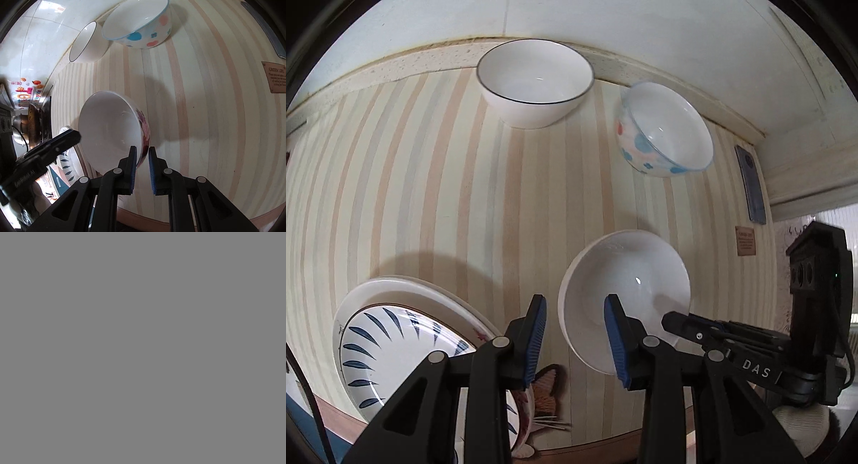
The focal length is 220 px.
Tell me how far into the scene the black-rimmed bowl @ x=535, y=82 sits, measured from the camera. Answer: 21.6 cm
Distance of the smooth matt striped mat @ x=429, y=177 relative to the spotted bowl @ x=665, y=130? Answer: 30.9 cm
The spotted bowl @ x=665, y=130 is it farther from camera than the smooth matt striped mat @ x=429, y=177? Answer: yep
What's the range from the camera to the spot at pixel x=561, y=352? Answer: 21.0 cm
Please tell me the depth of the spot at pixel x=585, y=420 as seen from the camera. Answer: 20.5 cm
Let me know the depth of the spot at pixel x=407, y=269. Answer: 17.3 cm
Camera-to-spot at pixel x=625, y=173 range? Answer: 25.9 cm
